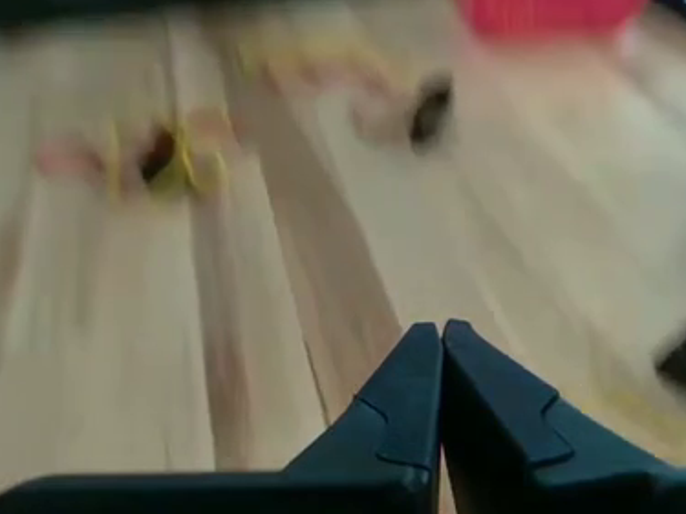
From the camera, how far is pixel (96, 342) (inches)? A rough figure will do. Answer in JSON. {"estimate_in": 11}
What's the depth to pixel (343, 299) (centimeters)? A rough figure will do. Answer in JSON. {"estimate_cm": 29}
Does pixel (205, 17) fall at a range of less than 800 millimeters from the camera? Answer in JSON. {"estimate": true}
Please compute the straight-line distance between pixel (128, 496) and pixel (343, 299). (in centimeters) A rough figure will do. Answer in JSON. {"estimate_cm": 25}
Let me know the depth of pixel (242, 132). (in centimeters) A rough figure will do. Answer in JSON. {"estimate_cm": 39}
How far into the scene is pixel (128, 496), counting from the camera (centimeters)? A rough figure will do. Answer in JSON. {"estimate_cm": 4}
